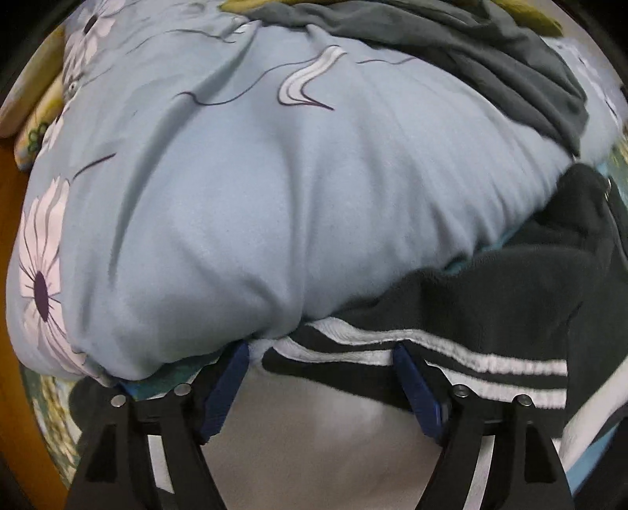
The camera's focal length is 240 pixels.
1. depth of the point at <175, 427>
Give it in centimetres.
~5.1 centimetres.
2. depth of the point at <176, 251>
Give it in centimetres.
~8.0 centimetres.
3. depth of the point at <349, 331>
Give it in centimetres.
~11.6 centimetres.
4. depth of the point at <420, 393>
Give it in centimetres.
~7.7 centimetres.
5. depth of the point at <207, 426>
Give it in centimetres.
~6.1 centimetres.
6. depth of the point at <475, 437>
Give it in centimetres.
~4.5 centimetres.
